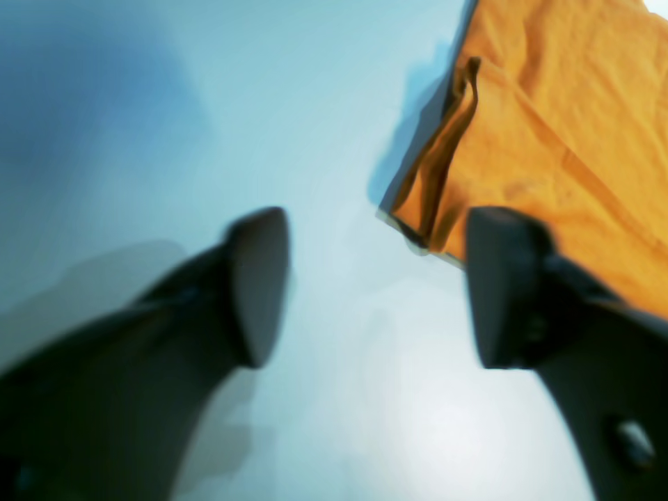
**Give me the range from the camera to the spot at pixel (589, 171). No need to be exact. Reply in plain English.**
From where the picture was taken, the spot at pixel (589, 171) is about 232 mm away.

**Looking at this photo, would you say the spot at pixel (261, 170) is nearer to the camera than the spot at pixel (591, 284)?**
no

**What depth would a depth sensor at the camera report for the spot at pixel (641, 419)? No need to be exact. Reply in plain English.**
The range from the camera to the spot at pixel (641, 419) is 54 mm.

